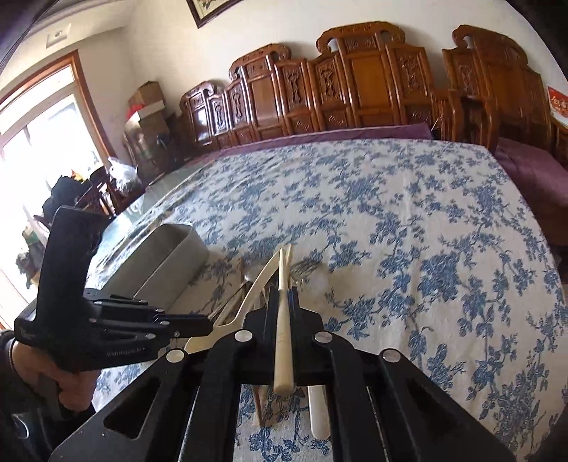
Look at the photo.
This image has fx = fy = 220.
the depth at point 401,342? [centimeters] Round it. It's 15 cm away.
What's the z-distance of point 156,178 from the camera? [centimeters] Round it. Close to 161 cm.
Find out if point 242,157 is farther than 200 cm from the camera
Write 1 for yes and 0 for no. 0
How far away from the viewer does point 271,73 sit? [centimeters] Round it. Point 271,73 sits about 113 cm away.
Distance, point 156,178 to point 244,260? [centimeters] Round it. They're about 176 cm apart.
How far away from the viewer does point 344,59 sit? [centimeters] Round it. It's about 88 cm away.
